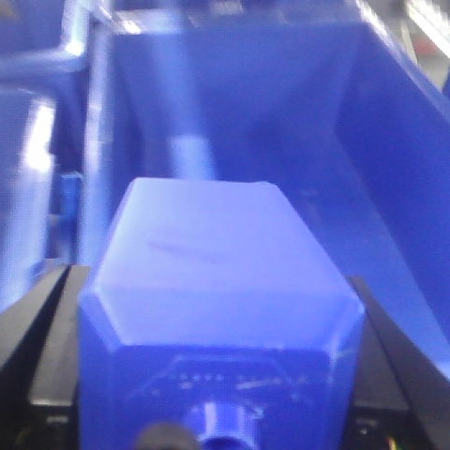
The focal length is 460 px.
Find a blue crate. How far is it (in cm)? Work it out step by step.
Location: (222, 321)
Edges: (81, 314), (362, 314)
Size in pixels = 362 - 81 = 281 px
Actual size ≈ 4.3 cm
Depth = focal length · actual size / size in pixels = 460 · 4.3 / 281 = 7.0 cm
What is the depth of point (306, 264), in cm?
8.4
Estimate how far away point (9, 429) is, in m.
0.075
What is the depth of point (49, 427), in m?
0.076
